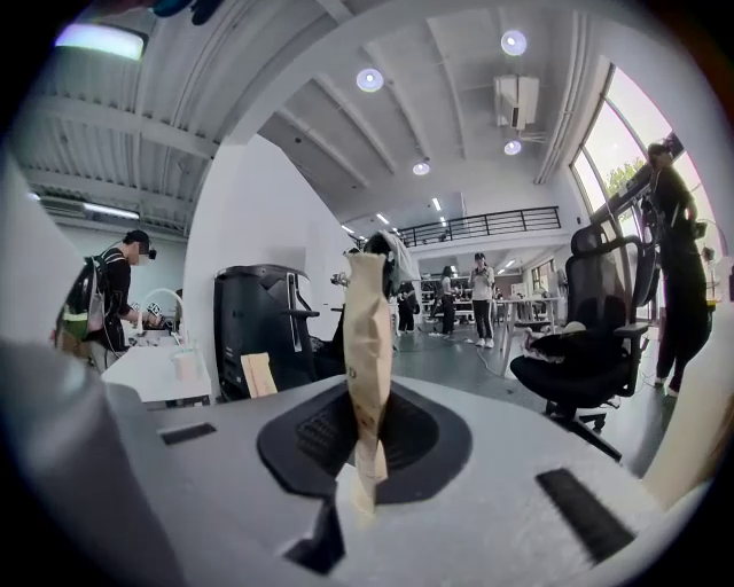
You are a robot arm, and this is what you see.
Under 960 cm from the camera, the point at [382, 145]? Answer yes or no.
Yes.
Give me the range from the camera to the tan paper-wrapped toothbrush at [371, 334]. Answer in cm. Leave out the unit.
7.4
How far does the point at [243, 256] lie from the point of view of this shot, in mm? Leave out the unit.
1955
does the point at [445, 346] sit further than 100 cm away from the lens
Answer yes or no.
Yes.
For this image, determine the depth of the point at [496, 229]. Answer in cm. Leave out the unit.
432.6
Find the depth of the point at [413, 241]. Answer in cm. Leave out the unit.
603.8
